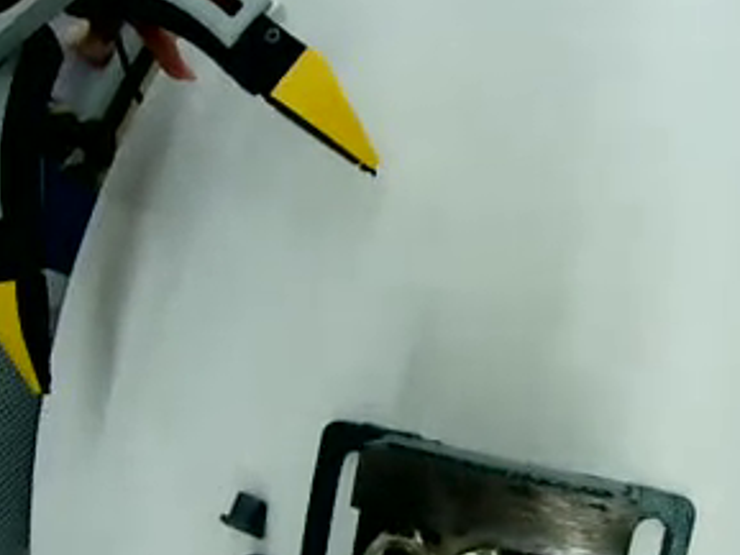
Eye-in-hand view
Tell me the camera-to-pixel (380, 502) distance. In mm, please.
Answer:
144 mm
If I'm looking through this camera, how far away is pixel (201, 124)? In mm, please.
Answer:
273 mm
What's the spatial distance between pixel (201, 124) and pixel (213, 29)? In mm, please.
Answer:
118 mm
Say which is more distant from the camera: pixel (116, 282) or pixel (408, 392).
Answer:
pixel (116, 282)
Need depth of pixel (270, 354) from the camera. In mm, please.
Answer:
218 mm
